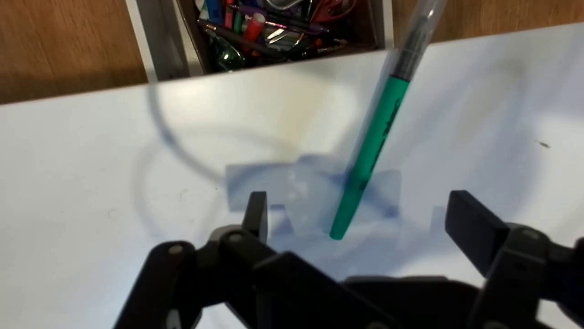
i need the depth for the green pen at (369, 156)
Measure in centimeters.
Depth: 17.3 cm.
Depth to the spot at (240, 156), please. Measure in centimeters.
Estimated at 17.8 cm.
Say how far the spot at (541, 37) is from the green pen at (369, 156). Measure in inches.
They're about 4.3 in apart.
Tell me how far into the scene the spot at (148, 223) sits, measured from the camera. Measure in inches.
That's 7.3 in.
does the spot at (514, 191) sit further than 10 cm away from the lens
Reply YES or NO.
YES
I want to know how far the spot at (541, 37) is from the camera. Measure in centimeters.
17.3 cm from the camera.
